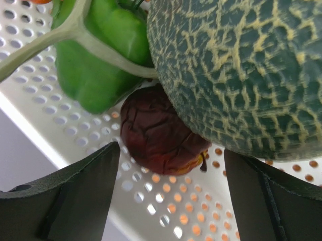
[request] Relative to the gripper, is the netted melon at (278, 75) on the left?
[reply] No.
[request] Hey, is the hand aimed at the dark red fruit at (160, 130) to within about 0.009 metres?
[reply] No.
